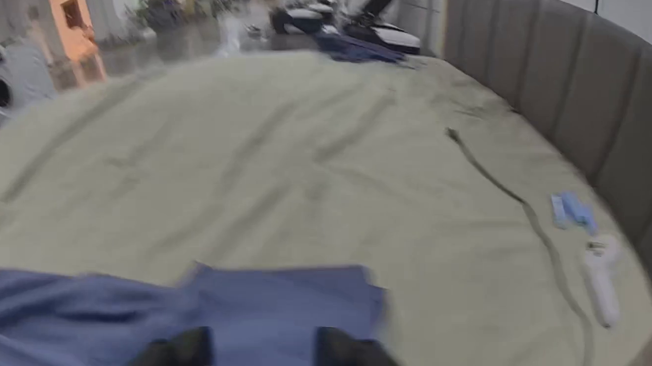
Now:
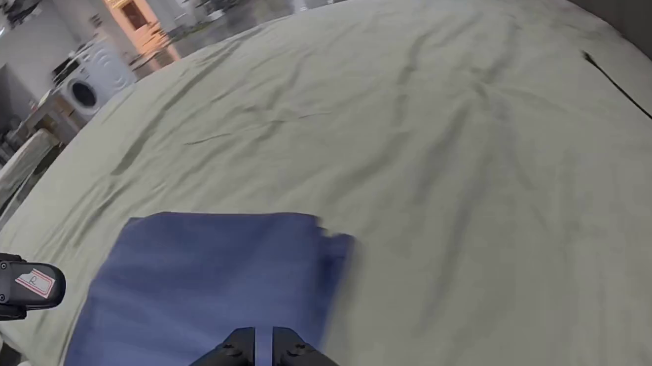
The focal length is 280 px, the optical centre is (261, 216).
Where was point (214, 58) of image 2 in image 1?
[115, 94]
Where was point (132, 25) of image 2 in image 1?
[68, 25]
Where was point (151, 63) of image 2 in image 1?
[76, 70]
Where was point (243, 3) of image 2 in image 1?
[178, 26]
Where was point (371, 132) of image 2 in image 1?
[195, 203]
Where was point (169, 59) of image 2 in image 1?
[94, 70]
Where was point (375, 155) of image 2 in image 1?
[189, 225]
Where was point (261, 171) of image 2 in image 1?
[104, 225]
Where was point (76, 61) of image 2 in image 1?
[1, 56]
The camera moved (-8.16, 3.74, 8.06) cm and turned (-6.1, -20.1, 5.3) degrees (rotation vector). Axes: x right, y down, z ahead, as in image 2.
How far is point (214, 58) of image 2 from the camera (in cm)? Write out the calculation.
In image 1: (115, 94)
Lens distortion: too large to triangulate
Depth by eye ≈ 76.7 cm
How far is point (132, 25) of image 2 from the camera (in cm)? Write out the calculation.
In image 1: (68, 25)
Lens distortion: too large to triangulate
Depth by eye ≈ 569.6 cm
